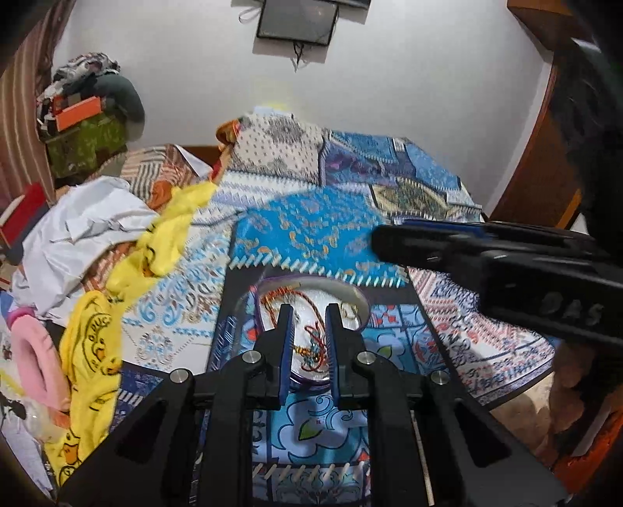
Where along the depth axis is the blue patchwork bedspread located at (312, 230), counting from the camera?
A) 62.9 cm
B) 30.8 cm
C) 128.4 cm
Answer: B)
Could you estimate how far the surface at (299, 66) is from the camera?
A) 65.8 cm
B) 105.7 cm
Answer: B)
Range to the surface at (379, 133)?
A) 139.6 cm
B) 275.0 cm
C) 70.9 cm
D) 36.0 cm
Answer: A)
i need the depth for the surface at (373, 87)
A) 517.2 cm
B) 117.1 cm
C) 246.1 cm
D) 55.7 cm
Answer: B)
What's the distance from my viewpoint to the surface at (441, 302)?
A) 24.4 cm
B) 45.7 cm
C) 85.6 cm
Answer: A)
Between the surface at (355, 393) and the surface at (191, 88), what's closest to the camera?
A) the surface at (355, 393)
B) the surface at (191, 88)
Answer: A)
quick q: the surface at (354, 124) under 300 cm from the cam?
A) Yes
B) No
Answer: A)
